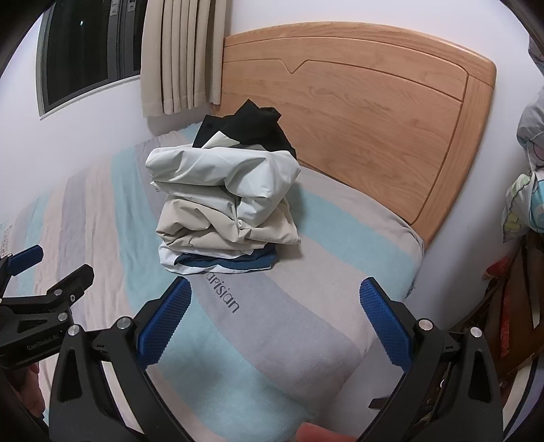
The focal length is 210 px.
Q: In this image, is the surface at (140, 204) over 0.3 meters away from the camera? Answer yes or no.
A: Yes
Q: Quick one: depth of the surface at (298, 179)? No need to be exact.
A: Roughly 69 centimeters from the viewpoint.
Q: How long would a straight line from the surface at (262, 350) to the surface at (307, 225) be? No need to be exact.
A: About 32 centimeters apart.
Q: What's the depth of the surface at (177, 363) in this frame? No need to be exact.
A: I'd say 26 centimeters.
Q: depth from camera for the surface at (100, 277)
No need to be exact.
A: Its depth is about 36 centimeters.
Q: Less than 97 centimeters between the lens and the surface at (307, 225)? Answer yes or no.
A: Yes
